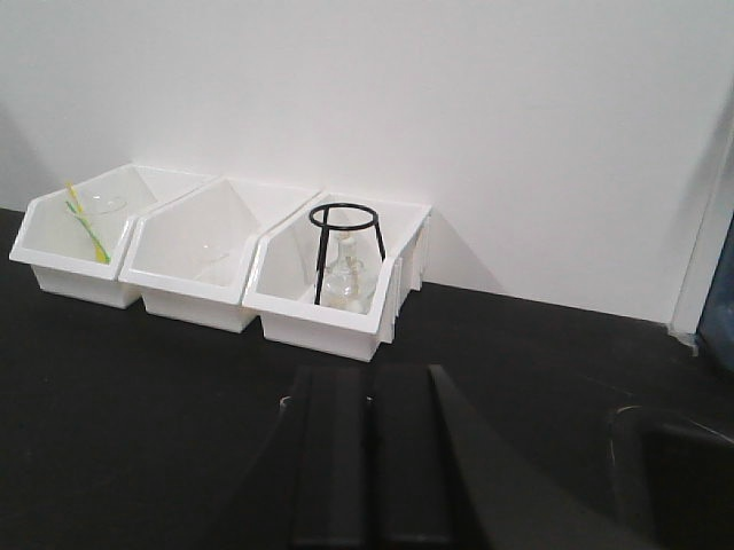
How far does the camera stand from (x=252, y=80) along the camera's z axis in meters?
0.767

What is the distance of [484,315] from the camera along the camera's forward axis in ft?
2.372

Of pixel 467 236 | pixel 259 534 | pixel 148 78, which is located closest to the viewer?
pixel 259 534

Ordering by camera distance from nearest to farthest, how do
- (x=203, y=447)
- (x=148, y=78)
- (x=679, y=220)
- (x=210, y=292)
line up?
(x=203, y=447), (x=210, y=292), (x=679, y=220), (x=148, y=78)

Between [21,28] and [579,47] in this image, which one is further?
[21,28]

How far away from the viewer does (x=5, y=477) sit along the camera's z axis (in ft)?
1.515

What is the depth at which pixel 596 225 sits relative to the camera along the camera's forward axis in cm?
70.3

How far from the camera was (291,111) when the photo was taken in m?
0.767

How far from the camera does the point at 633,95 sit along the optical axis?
0.638 meters

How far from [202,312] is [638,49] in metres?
0.566

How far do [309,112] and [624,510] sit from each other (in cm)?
57.3

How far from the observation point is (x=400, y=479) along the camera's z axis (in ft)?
0.273

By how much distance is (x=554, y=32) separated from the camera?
63.7 centimetres

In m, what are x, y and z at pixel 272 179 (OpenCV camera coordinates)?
(-0.139, -0.114, 0.819)

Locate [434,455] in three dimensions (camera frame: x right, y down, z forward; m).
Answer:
(0.010, 0.031, 0.089)

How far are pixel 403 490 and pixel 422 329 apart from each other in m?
0.614

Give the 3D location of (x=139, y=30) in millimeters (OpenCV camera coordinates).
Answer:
(-317, -315, 790)

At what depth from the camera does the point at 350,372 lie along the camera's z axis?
0.112m

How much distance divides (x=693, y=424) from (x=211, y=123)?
69.2 cm

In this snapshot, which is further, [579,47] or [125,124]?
[125,124]

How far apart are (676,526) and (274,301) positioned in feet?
1.350

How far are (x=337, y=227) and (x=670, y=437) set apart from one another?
0.386 metres

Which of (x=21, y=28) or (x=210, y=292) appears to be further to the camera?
(x=21, y=28)
